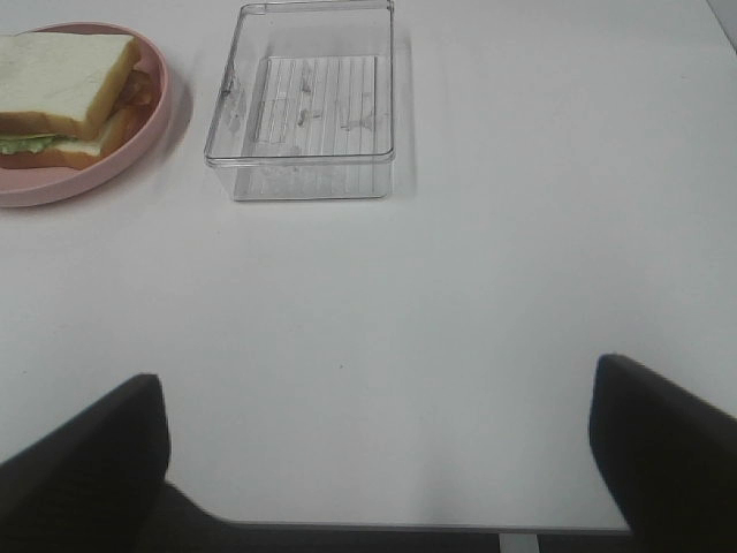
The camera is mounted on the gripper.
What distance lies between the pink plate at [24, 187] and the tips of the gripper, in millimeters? 428 mm.
